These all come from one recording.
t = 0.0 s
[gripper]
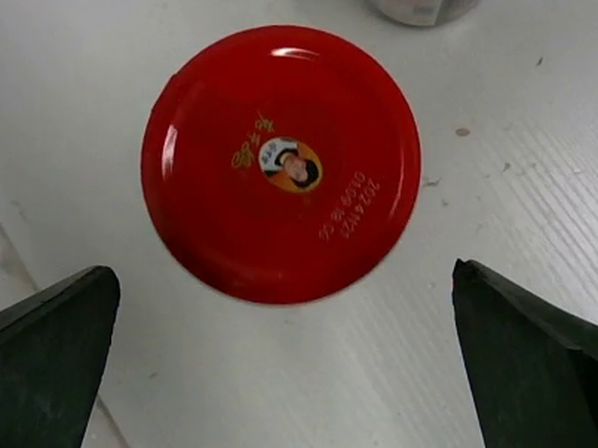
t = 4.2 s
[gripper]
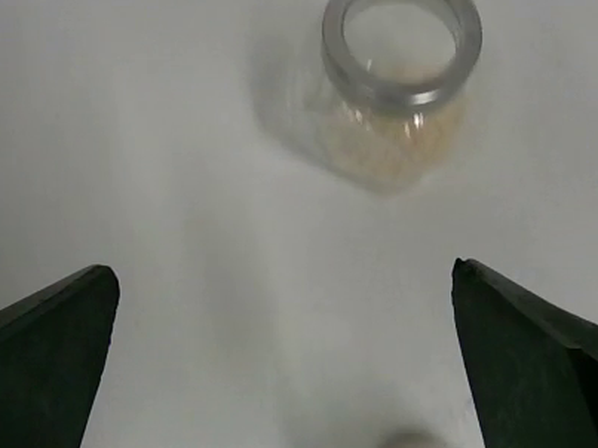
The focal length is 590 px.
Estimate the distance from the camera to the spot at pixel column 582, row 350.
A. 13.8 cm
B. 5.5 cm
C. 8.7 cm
C
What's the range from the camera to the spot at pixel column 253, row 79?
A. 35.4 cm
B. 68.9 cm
A
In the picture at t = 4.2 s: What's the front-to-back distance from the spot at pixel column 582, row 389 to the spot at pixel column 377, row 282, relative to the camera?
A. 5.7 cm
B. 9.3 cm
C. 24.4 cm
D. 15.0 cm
C
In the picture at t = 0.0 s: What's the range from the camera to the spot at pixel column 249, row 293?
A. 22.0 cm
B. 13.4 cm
B
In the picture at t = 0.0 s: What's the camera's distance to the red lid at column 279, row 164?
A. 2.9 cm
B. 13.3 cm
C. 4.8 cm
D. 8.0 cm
B
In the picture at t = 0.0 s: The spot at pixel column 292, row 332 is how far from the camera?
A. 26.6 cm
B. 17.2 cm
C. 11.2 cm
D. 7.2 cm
A
